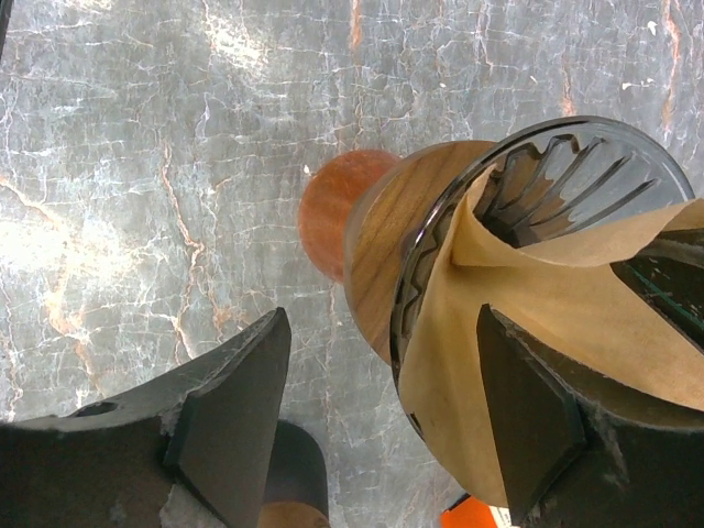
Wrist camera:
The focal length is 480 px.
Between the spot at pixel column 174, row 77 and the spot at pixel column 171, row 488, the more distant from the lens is the spot at pixel column 174, row 77.
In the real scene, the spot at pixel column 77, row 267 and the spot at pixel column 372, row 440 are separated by 23 cm, point to point.
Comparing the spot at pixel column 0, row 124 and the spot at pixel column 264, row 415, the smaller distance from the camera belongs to the spot at pixel column 264, row 415.
